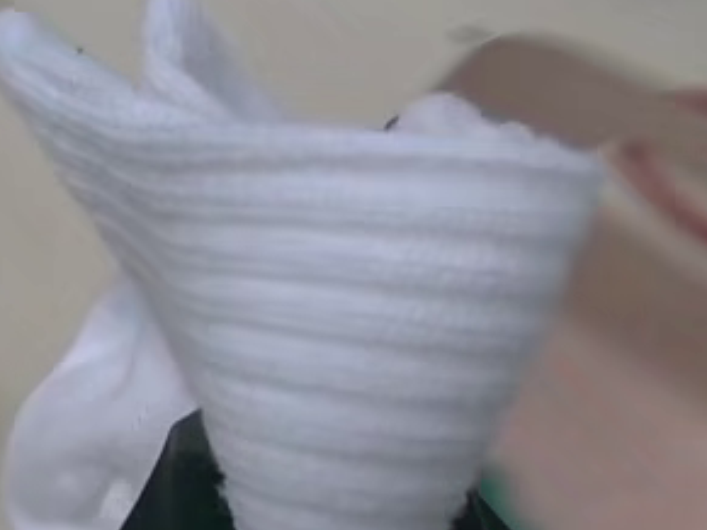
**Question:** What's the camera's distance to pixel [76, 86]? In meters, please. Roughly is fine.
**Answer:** 0.08 meters

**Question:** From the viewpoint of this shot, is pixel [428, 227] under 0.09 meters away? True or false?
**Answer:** true

